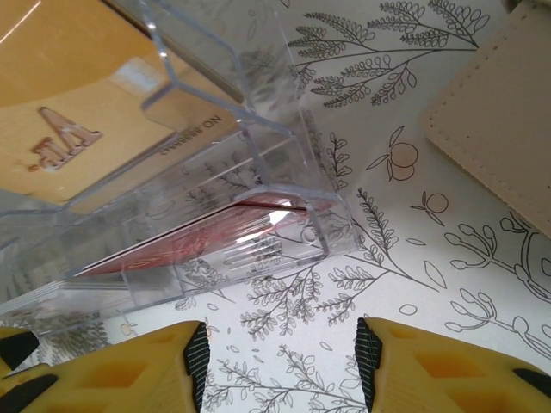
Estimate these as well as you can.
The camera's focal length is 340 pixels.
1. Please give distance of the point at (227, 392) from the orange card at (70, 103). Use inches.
That's roughly 6.1 in.
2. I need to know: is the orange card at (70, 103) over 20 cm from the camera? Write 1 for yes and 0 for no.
0
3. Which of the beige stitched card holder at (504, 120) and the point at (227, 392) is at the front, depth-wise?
The beige stitched card holder at (504, 120) is nearer.
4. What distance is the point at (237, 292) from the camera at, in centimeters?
16.2 cm from the camera.
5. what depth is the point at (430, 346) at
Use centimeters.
The camera is 7.2 cm from the point at (430, 346).
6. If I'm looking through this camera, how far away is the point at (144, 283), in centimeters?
Looks like 19.0 cm.
